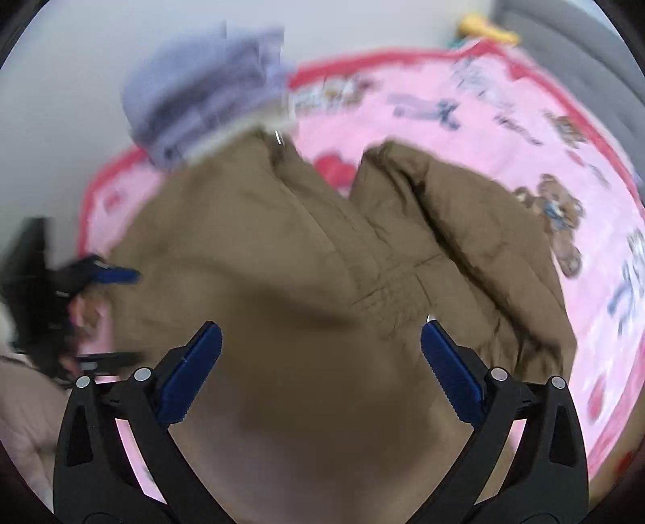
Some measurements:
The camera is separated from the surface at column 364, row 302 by 21.9 centimeters.
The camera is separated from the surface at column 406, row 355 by 19.2 centimeters.
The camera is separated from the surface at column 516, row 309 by 18.0 centimeters.
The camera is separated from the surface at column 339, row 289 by 22.7 centimeters.
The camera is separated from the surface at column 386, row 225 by 24.0 centimeters.
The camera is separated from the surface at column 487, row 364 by 16.6 centimeters.
